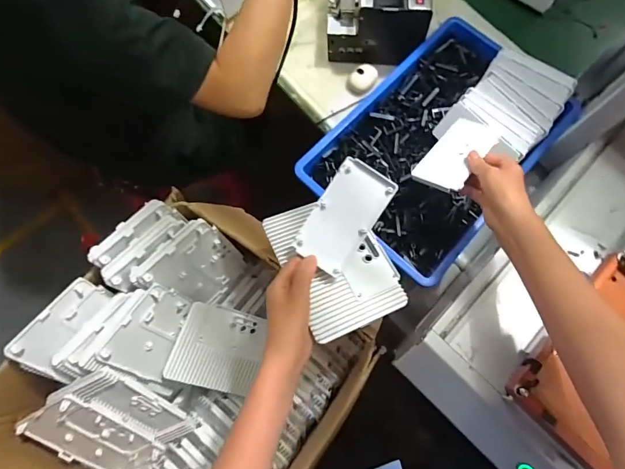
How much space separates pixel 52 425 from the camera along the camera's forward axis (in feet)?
2.098

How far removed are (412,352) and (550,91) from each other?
1.588 feet

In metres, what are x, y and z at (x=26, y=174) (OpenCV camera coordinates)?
(-0.964, -0.207, 1.398)

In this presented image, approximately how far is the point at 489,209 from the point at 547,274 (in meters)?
0.110

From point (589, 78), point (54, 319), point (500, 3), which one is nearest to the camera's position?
point (54, 319)

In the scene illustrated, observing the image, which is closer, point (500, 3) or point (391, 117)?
point (391, 117)

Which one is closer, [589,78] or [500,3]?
[589,78]

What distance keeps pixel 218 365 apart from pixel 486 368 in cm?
43.1

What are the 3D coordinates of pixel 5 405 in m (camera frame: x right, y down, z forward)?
(-0.444, 0.248, 0.617)

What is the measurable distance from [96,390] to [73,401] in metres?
0.032

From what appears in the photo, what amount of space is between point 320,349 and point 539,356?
39.8cm

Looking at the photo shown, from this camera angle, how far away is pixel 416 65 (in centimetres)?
67.8

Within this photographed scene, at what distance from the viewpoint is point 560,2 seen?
79.0 cm

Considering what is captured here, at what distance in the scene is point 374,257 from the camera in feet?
1.712

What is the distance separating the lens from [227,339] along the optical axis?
687mm

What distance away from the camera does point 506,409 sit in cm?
46.6

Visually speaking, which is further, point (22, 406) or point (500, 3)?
point (500, 3)

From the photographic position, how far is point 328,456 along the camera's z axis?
46.00 inches

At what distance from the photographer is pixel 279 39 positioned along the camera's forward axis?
1.888ft

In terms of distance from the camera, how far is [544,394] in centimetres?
41.9

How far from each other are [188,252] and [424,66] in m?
0.519

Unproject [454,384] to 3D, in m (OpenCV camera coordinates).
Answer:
(0.183, 0.190, 0.492)

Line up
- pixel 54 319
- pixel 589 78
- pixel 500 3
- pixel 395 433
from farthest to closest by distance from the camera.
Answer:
pixel 395 433 > pixel 500 3 > pixel 589 78 > pixel 54 319
